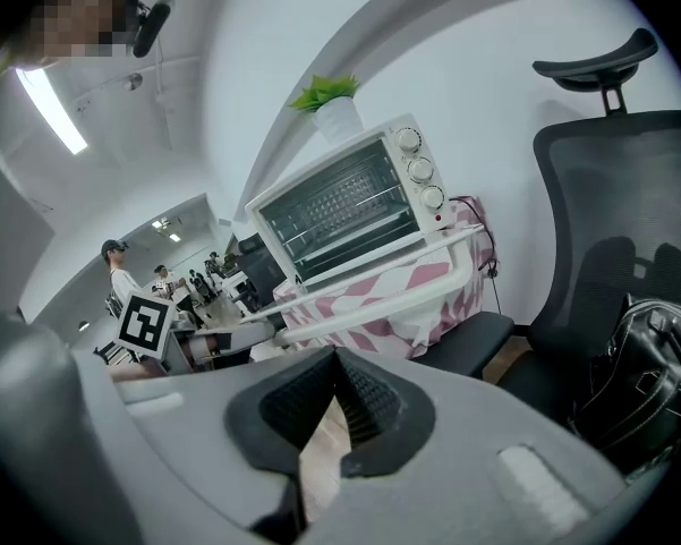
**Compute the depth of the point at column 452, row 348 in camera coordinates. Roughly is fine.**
0.23 meters

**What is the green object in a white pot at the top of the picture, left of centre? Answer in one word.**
Plant

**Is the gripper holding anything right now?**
No, there is nothing between the gripper's jaws.

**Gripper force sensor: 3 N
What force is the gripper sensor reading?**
3 N

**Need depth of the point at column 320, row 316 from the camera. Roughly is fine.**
0.40 meters

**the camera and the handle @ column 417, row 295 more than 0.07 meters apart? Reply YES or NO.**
YES

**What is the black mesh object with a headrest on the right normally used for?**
Sitting on

